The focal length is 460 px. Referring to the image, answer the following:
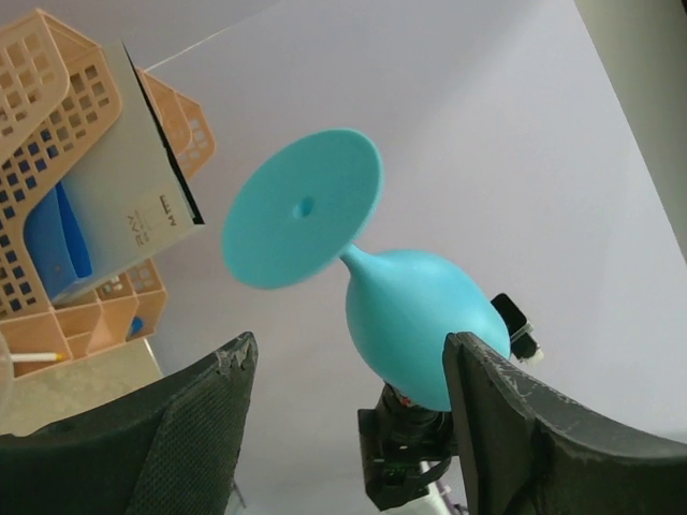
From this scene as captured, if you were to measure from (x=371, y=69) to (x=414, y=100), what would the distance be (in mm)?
95

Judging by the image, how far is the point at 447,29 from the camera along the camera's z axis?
78.6 centimetres

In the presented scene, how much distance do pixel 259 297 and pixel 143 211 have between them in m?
0.358

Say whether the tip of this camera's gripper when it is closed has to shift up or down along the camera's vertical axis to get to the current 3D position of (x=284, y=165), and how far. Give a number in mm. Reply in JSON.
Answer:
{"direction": "up", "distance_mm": 65}

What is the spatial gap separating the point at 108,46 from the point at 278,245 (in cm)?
49.8

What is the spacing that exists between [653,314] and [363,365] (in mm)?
512

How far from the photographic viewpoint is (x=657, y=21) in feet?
6.218

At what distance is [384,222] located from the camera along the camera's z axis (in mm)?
824

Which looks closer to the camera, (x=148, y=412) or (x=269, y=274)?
(x=148, y=412)

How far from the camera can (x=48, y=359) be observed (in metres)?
0.561

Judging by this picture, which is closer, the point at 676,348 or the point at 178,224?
the point at 178,224

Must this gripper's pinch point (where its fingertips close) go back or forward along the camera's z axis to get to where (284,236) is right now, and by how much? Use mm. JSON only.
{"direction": "forward", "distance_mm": 29}

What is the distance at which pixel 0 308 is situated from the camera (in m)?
0.588

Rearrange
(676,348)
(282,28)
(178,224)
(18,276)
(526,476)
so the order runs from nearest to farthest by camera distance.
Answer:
(526,476)
(178,224)
(18,276)
(676,348)
(282,28)

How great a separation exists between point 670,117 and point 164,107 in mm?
2114

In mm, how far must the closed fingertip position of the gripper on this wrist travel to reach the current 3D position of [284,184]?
77

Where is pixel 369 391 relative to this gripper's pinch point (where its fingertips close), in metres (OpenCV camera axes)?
(0.044, 0.219, 0.695)

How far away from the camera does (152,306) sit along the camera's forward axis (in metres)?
0.809

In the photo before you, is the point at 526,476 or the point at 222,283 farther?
the point at 222,283

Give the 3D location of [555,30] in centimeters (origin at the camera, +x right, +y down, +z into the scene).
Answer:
(35.9, -38.5, 75.0)

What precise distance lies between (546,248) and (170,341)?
0.718 metres

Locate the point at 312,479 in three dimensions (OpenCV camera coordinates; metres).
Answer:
(-0.057, 0.420, 0.876)

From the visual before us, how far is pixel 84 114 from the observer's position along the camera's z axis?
55.4 centimetres

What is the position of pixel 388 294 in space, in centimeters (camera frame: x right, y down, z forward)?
(2.2, 1.8, 22.1)

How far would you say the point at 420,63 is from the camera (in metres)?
0.798

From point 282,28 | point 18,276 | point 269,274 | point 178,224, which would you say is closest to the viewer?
point 269,274

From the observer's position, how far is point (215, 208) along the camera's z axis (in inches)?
34.83
